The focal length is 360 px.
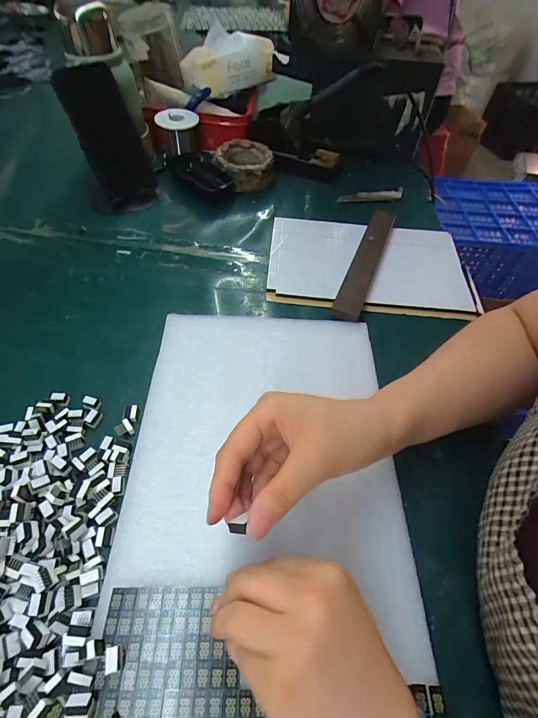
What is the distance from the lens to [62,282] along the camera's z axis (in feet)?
1.32

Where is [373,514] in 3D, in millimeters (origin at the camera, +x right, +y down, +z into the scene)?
(79, 119, 271)

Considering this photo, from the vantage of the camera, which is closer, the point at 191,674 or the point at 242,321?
the point at 191,674

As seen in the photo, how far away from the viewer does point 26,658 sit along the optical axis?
0.681 feet

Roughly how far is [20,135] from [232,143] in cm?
33.4

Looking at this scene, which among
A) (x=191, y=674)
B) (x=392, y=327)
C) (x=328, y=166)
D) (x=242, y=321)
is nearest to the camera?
(x=191, y=674)

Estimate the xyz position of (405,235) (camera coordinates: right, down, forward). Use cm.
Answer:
(18.6, -16.9, 48.6)

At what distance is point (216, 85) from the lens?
55.3 cm

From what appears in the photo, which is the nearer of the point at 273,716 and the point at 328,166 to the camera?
the point at 273,716

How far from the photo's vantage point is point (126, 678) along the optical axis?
0.666 ft

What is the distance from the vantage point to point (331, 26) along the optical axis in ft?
1.60

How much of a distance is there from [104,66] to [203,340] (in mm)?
352

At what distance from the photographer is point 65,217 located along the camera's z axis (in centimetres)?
46.5

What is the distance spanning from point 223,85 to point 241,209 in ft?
0.71

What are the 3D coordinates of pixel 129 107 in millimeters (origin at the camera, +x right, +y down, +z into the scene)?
(-180, -325, 460)

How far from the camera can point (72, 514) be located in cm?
25.5

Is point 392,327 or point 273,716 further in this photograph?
point 392,327

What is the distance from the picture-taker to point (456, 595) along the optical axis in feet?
0.81

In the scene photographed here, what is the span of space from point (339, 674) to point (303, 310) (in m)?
0.31

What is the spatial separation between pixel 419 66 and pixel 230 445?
61.8 cm

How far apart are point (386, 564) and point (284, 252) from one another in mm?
346

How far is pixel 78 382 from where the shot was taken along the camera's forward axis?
32.9 cm

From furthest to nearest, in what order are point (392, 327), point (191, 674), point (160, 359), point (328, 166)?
1. point (328, 166)
2. point (392, 327)
3. point (160, 359)
4. point (191, 674)
